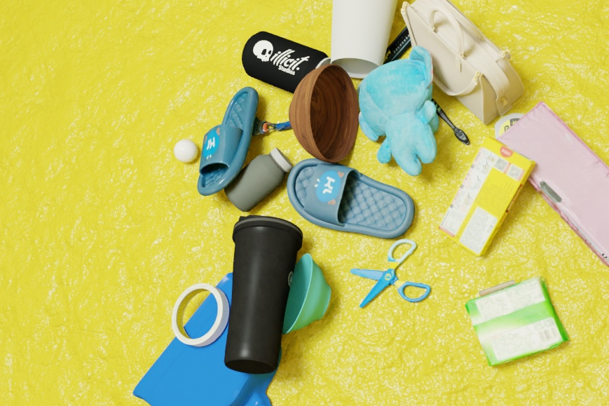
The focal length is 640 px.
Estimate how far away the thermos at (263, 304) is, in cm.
92.6
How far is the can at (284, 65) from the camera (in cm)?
105.7
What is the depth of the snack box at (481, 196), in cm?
89.4
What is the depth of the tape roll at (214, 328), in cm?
97.6
